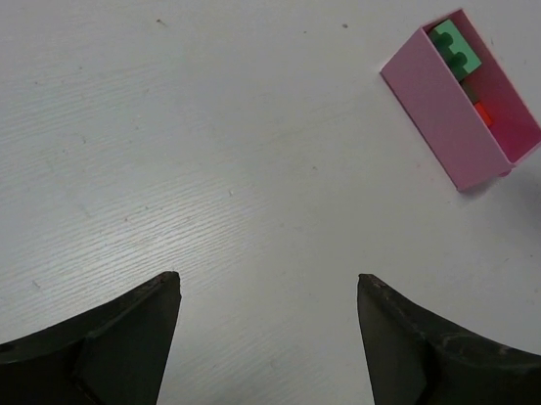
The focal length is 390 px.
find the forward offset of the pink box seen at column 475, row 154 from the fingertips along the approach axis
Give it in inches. Around 9.3 in
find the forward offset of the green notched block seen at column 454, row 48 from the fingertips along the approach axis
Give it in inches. Around 12.7 in
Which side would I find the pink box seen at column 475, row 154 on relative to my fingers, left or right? Right
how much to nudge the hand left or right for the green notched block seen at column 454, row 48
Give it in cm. Right: 18.3 cm
